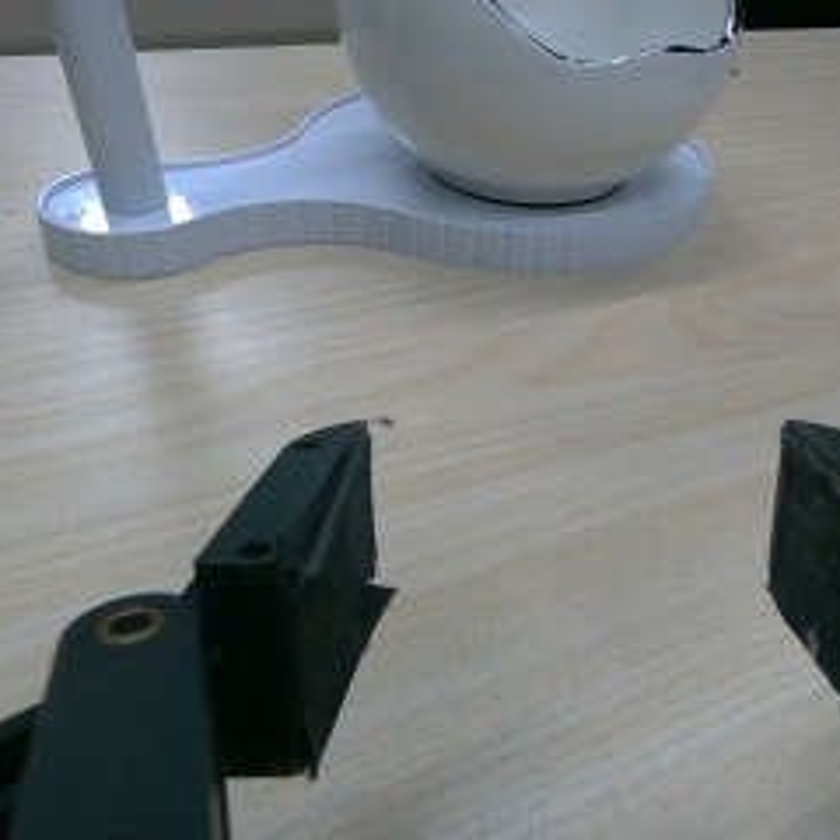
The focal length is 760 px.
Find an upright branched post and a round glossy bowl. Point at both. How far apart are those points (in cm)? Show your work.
Upright branched post: pixel (106, 106), depth ≈ 22.6 cm
Round glossy bowl: pixel (544, 89), depth ≈ 22.0 cm
Offset across the image ≈ 13.1 cm
Depth offset = 22.6 - 22.0 = 0.6 cm
Total distance = √(offset across the image² + depth offset²) = √(13.1² + 0.6²) = 13.1 cm
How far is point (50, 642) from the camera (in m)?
0.14
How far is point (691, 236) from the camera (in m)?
0.30
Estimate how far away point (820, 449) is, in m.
0.09
